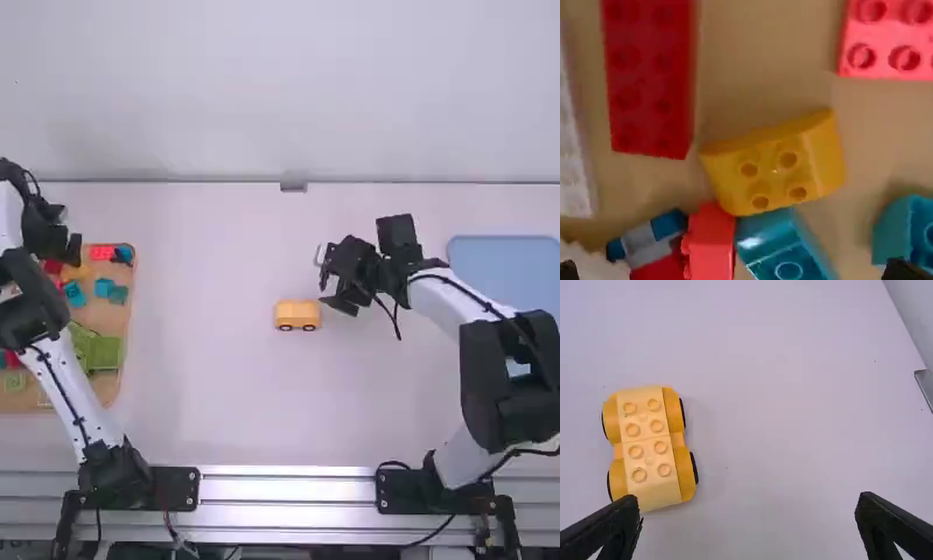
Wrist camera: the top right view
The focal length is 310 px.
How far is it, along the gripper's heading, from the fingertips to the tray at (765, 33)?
2.7 in
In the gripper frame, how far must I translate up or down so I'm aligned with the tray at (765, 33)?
2.5 in up
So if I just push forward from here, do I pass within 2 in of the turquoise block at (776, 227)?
yep
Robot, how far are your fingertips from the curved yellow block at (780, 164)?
2.2 in
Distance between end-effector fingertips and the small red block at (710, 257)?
2.0 in
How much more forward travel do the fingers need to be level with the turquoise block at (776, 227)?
1.9 in
